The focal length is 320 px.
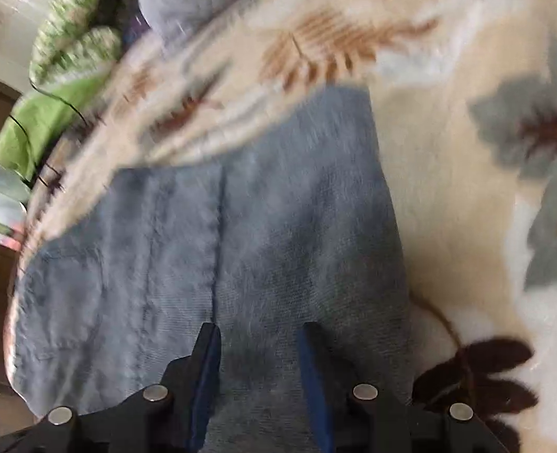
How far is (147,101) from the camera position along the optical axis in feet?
1.39

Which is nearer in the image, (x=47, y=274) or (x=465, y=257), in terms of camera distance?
(x=465, y=257)

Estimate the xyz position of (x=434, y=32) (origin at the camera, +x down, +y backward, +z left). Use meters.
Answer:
(-0.134, -0.173, -0.108)

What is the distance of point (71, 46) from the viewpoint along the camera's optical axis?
53.6 cm

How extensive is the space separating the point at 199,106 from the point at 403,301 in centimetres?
27.6

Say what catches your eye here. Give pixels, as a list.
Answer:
- denim (251,244)

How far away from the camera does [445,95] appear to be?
0.473 ft

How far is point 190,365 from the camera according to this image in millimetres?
90

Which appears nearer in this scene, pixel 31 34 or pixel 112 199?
pixel 112 199

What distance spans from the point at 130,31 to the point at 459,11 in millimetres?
694

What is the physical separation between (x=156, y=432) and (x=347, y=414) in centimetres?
4.7

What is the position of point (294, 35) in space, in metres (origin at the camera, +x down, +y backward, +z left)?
(-0.183, -0.272, -0.018)

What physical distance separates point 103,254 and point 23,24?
3.951 ft

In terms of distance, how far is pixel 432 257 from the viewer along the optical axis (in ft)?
0.40

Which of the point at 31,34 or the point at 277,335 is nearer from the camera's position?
the point at 277,335

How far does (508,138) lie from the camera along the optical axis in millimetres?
111

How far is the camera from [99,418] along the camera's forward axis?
0.06 meters

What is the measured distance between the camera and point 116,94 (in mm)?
557
